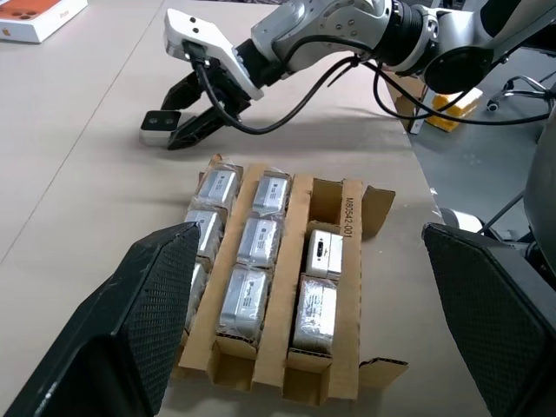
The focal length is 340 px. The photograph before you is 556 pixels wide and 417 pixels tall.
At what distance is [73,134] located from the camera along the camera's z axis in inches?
15.12

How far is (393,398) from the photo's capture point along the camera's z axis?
22.6cm

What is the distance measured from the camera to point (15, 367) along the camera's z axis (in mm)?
223

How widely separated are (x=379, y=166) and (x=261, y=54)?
172mm

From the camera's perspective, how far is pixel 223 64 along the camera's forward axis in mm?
316

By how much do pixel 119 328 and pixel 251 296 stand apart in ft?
0.53

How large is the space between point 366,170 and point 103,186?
0.888 ft

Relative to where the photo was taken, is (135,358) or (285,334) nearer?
(135,358)

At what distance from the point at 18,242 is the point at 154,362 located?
29.2cm

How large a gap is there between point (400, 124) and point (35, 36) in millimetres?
548

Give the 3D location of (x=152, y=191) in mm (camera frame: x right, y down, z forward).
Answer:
(-123, -19, 336)

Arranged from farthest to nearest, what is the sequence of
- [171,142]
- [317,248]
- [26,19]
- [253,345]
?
1. [26,19]
2. [171,142]
3. [317,248]
4. [253,345]

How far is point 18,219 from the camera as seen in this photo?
0.30 metres

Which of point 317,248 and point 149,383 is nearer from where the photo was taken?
point 149,383

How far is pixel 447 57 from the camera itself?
1.091ft

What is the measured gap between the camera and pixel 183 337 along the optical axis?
0.22 metres

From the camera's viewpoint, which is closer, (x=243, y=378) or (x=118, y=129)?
(x=243, y=378)

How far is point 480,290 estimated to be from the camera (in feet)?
0.24

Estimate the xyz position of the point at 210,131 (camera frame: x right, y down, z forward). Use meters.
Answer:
(-0.071, -0.084, 0.363)

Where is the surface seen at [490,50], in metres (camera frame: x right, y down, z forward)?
(0.205, -0.155, 0.327)

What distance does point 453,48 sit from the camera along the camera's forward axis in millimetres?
325

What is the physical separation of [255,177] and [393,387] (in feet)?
0.62

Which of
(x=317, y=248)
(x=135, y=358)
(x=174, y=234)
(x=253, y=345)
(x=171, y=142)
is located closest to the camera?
(x=135, y=358)
